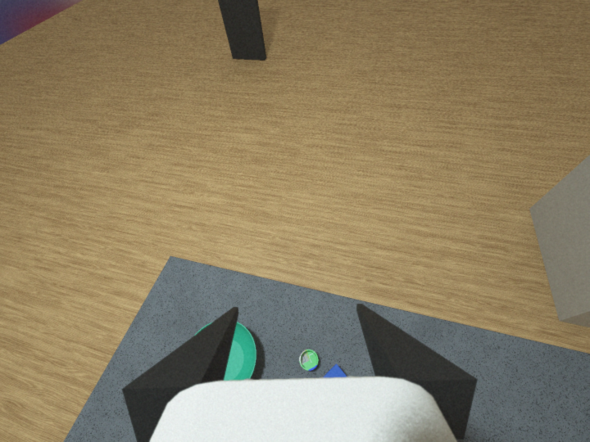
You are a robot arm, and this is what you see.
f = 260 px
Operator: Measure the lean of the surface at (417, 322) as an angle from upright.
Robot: 90 deg.
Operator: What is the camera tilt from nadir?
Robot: 34 deg.
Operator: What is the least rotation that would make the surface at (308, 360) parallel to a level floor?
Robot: 0 deg.
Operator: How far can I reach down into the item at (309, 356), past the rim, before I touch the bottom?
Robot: 9 mm.
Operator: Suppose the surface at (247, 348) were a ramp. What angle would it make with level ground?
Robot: 39 deg.
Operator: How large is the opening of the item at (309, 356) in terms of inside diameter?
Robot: 27 mm.
